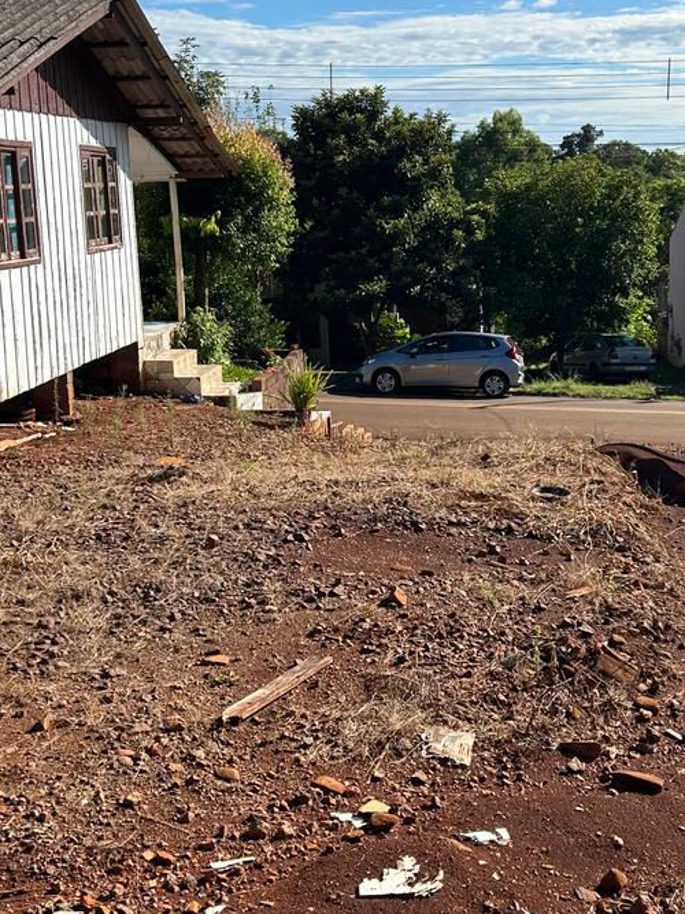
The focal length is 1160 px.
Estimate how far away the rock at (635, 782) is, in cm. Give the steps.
Edges: (607, 779), (664, 787)
Real size ≈ 28.0 cm
Apparent size = √((664 − 607)² + (787 − 779)²) = 58 px
Depth = focal length × real size / apparent size = 1160 × 28.0 / 58 = 560.0 cm
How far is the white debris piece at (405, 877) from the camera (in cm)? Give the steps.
Edges: (359, 882), (444, 881)
Real size ≈ 34.0 cm
Apparent size = √((444 − 359)² + (882 − 881)²) = 85 px
Depth = focal length × real size / apparent size = 1160 × 34.0 / 85 = 464.0 cm
